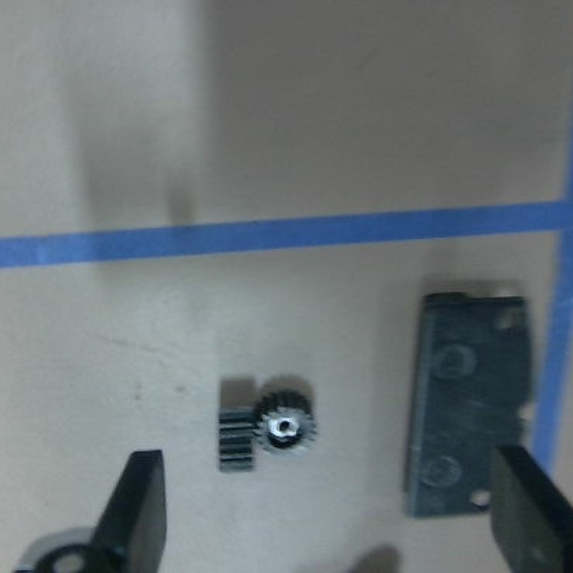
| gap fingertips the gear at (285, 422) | 7 centimeters |
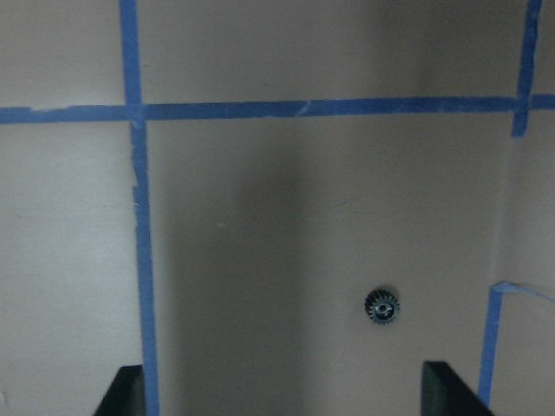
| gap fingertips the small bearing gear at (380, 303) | 17 centimeters |
